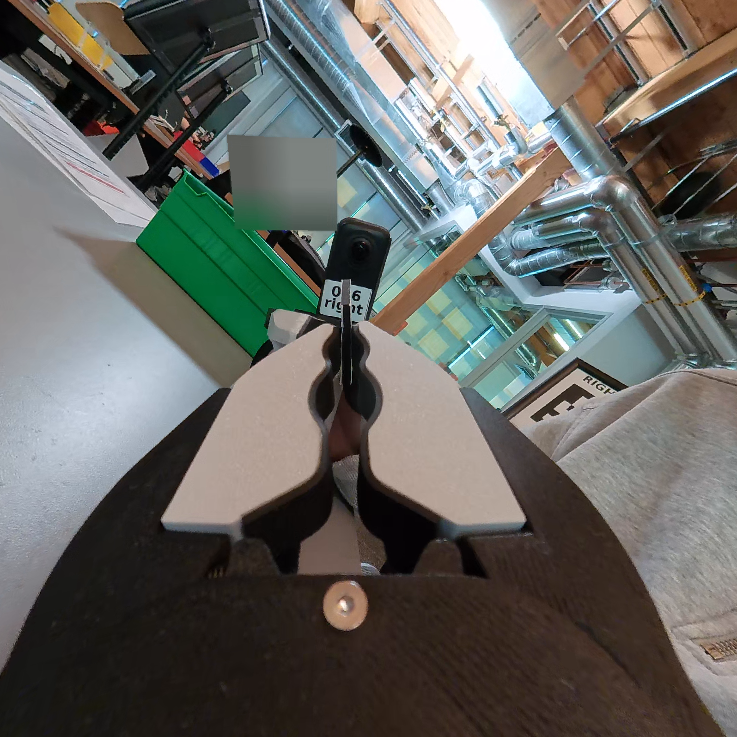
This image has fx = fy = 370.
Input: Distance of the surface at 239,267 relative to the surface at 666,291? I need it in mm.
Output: 3059 mm
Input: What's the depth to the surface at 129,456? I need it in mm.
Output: 184 mm
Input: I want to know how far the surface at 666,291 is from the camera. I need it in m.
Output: 2.574 m
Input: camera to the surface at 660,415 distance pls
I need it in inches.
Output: 12.0 in
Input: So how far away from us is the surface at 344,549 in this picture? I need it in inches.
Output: 11.7 in
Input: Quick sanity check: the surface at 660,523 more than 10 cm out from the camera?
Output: Yes
